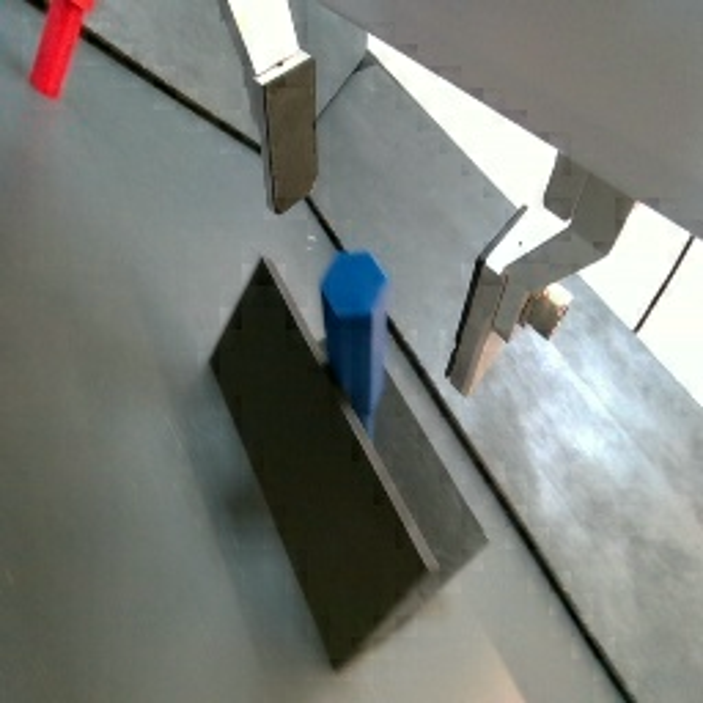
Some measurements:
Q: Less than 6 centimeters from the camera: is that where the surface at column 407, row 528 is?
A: nope
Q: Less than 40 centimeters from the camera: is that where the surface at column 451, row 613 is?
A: yep
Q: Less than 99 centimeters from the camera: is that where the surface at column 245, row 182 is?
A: yep
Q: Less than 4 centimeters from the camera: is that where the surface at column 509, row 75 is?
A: nope
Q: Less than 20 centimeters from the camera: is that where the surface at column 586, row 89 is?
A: yep
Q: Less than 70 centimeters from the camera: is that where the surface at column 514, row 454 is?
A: yep
